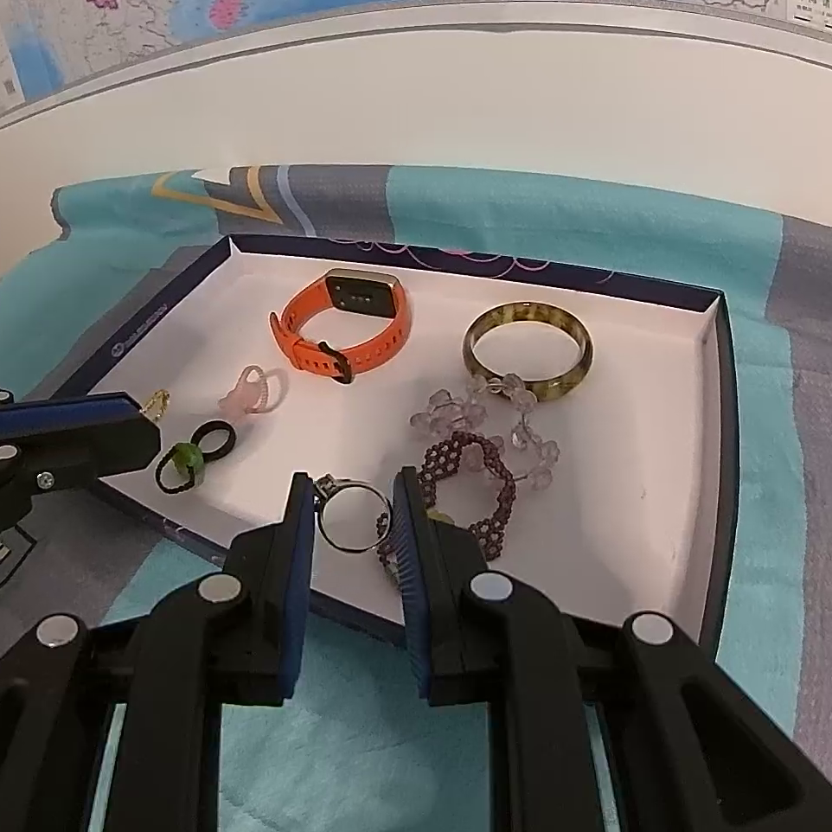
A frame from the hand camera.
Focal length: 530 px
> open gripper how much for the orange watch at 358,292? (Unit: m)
Just about 0.068 metres.
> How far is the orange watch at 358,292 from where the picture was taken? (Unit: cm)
The depth is 28.0 centimetres.
